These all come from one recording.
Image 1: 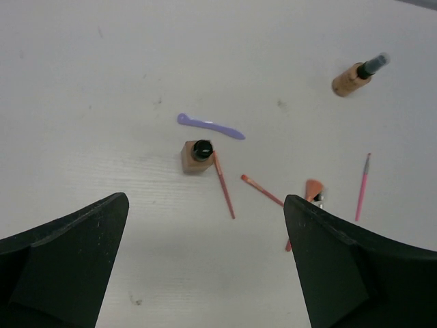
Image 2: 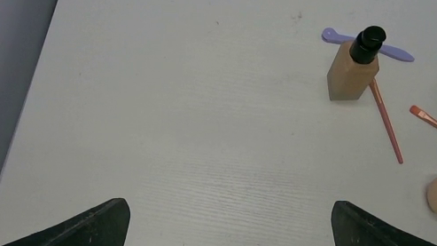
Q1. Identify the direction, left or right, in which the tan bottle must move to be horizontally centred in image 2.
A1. left

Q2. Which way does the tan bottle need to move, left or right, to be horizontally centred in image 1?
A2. left

